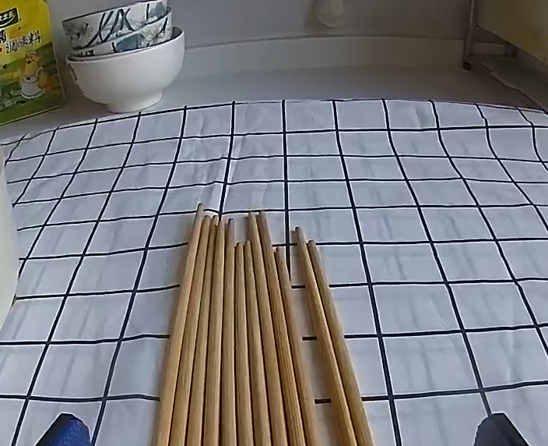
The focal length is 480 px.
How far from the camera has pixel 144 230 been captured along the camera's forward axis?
0.326 meters

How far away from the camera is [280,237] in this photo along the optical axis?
12.27 inches

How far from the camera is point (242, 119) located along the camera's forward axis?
1.443ft

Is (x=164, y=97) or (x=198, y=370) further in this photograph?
(x=164, y=97)

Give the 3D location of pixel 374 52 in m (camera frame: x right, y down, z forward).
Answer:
(0.129, -0.228, 0.598)

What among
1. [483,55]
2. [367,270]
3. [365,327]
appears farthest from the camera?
[483,55]

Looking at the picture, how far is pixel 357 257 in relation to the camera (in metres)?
0.293

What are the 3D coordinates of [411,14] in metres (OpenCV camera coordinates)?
(0.178, -0.282, 0.577)

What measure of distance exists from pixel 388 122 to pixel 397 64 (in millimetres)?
227

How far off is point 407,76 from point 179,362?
18.77 inches

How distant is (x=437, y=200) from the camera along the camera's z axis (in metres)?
0.340

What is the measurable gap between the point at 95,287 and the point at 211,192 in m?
0.116

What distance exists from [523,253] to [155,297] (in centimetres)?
23.8

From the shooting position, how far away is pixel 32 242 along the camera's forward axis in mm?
328

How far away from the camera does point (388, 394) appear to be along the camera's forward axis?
21.2 centimetres

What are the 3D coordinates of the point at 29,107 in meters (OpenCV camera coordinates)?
(-0.311, -0.158, 0.547)

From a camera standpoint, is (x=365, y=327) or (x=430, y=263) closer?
(x=365, y=327)

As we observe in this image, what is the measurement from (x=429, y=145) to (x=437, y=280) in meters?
0.178

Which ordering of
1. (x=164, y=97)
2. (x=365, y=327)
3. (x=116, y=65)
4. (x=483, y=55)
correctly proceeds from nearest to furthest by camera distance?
(x=365, y=327), (x=116, y=65), (x=164, y=97), (x=483, y=55)

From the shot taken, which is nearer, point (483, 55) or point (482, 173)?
point (482, 173)

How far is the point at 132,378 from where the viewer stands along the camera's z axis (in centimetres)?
22.2

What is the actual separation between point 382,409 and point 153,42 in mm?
419

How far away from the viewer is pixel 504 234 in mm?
305
